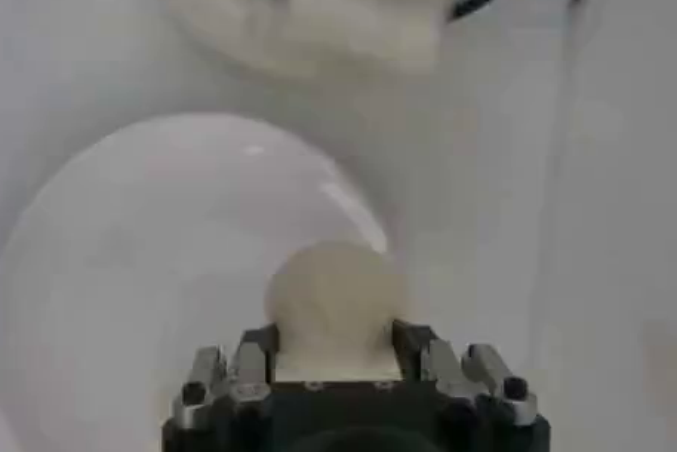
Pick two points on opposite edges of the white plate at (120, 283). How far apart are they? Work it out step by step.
Real span ~ 29.2 cm
Opposite edges: (13, 429), (293, 135)
Span in the image = sqrt((293 - 13)**2 + (429 - 135)**2) = 406 px
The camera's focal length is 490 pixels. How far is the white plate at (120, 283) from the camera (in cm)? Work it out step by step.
Distance = focal length * real span / span in the image = 490 * 29.2 / 406 = 35.2 cm
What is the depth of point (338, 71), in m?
0.43
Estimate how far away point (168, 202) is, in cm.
37.1
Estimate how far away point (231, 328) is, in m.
0.39
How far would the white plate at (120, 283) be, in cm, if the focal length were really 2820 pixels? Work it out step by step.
Distance = focal length * real span / span in the image = 2820 * 29.2 / 406 = 202.8 cm
